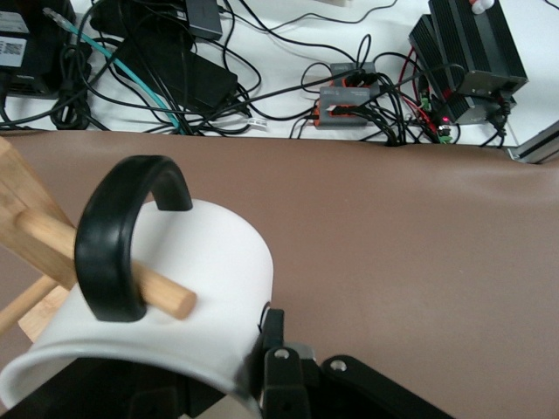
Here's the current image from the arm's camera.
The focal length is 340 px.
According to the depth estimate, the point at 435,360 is 465 millimetres from the camera.
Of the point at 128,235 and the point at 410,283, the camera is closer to the point at 128,235.
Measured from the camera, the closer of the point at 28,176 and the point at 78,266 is the point at 78,266.
